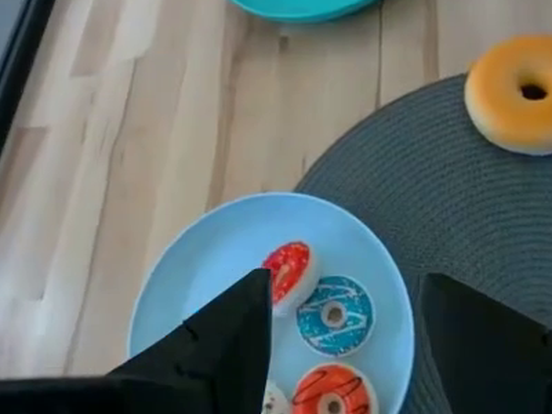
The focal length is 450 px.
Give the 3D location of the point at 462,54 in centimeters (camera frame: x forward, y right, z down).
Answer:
(32.0, 13.8, -11.3)

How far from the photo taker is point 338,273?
0.280m

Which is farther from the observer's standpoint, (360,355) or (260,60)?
(260,60)

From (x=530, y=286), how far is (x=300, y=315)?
0.137 meters

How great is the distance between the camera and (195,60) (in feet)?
1.336

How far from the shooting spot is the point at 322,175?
321mm

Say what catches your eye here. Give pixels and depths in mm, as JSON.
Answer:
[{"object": "light blue plate", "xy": [206, 258], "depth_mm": 319}, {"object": "donut", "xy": [536, 91], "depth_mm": 272}]

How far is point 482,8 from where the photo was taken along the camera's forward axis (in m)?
0.328

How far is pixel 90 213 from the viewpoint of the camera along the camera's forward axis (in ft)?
1.255

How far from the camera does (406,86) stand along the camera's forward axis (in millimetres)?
326

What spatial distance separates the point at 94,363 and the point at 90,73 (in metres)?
0.271

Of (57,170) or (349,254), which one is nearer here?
(349,254)

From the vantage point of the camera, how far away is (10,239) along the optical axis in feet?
1.317

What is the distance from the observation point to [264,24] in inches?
15.57

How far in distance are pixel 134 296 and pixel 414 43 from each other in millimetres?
286

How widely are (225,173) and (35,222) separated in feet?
0.584

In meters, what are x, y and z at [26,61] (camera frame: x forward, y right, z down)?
(0.474, -0.252, -0.148)
